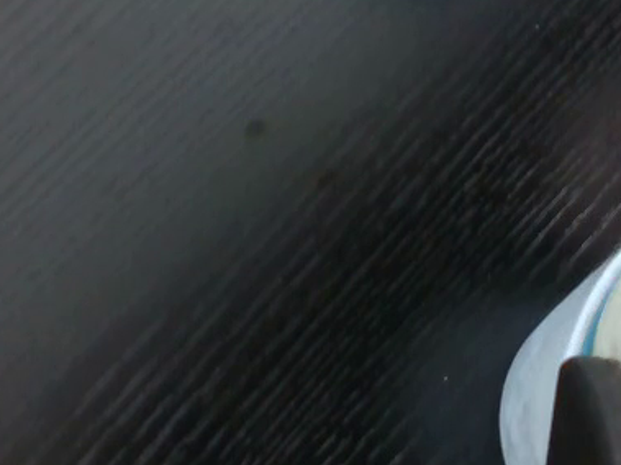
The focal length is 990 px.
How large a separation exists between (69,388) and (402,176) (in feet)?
0.29

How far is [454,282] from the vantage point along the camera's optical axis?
228 millimetres

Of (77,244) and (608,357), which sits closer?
(608,357)

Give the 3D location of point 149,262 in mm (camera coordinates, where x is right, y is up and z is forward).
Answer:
(-37, -7, 227)

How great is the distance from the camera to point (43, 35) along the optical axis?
0.24 meters

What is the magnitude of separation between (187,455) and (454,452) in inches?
2.25

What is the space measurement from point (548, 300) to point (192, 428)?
0.275ft

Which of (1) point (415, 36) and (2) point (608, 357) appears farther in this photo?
(1) point (415, 36)

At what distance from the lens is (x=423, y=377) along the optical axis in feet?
0.73

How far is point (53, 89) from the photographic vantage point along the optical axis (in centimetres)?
23.6

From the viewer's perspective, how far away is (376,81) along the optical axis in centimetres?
23.9

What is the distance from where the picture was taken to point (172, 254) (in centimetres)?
22.7

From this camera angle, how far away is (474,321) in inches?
8.90

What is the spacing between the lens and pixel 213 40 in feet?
0.79

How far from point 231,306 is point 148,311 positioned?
0.062ft

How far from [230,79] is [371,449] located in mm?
92

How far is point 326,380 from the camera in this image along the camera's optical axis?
0.726 feet

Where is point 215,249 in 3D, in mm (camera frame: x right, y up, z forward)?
(-22, -4, 227)

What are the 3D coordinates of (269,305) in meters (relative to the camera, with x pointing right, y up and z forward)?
(-0.009, -0.016, 0.225)
